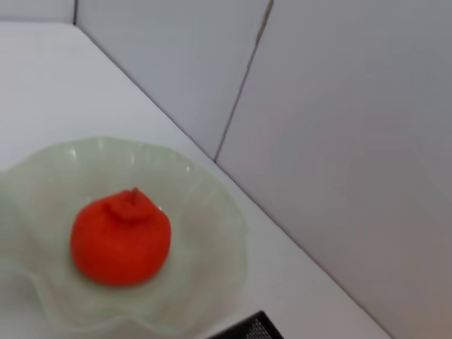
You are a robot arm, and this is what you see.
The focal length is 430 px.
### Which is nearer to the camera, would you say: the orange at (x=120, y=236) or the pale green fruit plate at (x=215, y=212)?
the orange

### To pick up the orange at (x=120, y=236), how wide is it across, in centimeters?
8.3 centimeters

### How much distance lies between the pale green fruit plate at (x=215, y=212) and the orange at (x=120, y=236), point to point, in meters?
0.105 meters

